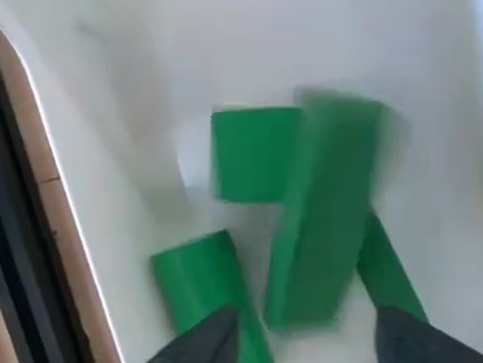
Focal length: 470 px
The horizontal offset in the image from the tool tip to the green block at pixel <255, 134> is 1.6 cm left.
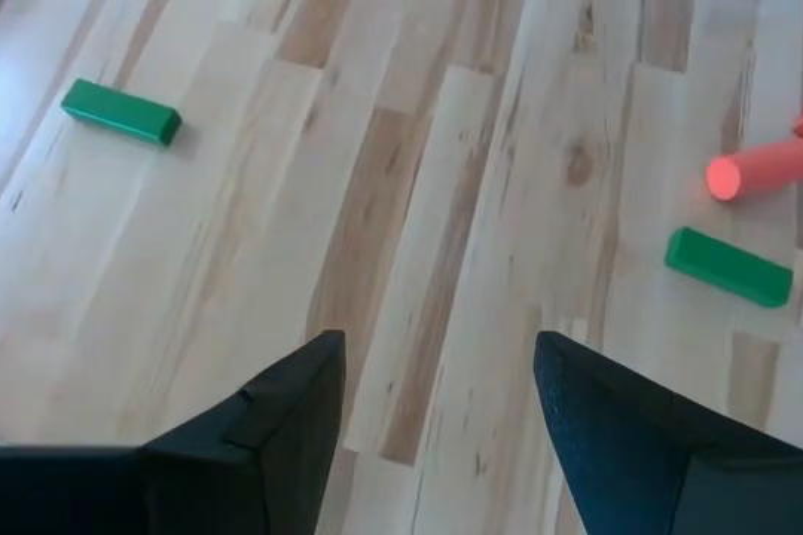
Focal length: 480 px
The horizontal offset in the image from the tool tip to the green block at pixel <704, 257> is 18.5 cm right.
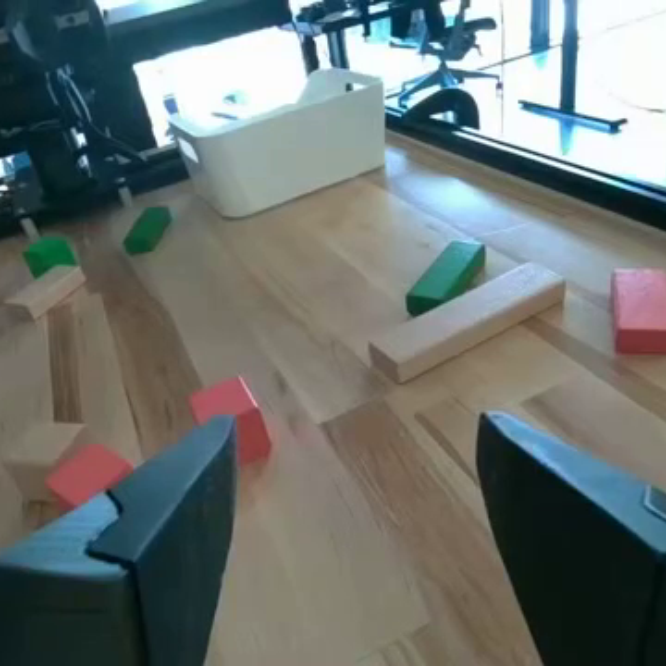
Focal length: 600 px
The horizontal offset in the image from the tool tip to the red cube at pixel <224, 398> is 5.2 cm left.
